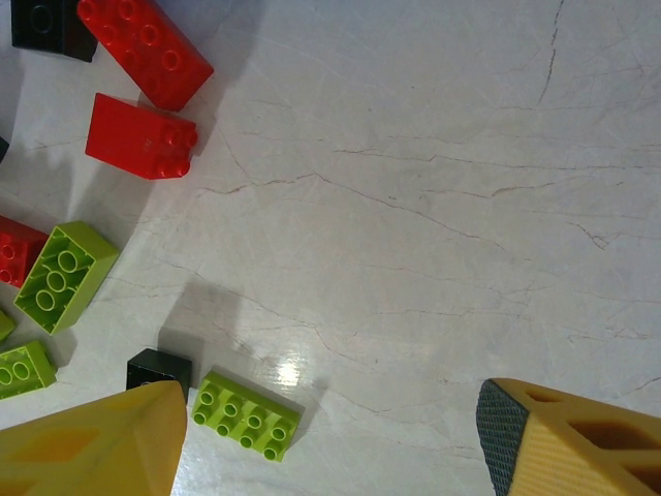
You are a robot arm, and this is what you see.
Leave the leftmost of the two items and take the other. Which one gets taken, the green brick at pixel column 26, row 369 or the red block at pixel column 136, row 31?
The red block.

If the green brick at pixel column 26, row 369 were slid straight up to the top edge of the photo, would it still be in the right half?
No.

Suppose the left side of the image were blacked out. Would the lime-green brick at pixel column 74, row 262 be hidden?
Yes.

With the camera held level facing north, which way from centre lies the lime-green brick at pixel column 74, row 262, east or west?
West.

